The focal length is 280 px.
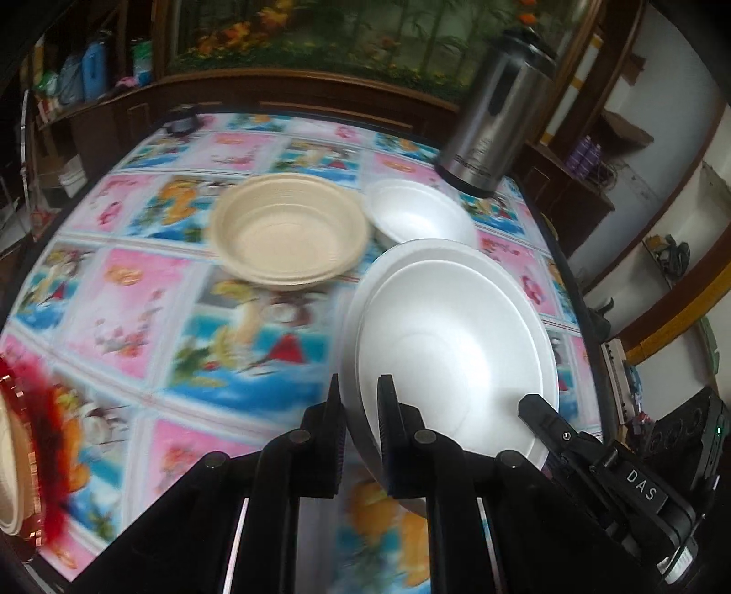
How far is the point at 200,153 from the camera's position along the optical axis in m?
0.338

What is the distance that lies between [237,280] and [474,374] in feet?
0.686

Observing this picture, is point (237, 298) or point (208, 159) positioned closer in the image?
point (237, 298)

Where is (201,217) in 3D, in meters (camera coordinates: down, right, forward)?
(-0.104, -0.182, 0.268)

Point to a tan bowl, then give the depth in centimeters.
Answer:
[293, 233], 28.1 centimeters

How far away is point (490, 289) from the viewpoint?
6.74 inches

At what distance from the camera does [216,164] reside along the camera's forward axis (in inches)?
12.88

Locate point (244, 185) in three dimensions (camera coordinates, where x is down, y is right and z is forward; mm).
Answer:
(-121, -115, 239)

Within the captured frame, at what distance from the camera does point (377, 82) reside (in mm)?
879

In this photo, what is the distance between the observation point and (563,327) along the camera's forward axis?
307mm

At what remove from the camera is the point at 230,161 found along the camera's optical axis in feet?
1.102

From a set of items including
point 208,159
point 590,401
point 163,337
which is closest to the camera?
point 163,337

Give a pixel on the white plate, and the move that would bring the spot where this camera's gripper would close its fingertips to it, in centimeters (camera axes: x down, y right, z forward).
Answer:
(457, 347), offset (-0.9, 6.3, 4.8)

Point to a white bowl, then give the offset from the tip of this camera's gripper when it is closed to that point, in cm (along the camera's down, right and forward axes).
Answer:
(421, 215), offset (-14.8, 7.1, 19.2)

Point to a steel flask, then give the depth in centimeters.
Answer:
(494, 114), 29.9 centimeters

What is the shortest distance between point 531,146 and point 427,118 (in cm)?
53.6

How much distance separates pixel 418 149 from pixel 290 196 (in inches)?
13.18

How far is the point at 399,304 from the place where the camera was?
0.525 ft

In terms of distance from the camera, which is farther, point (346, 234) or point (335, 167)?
point (335, 167)

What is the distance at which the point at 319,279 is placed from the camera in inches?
7.99

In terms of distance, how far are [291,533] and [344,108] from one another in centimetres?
126.1

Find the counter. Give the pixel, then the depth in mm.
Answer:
(137, 293), 204 mm
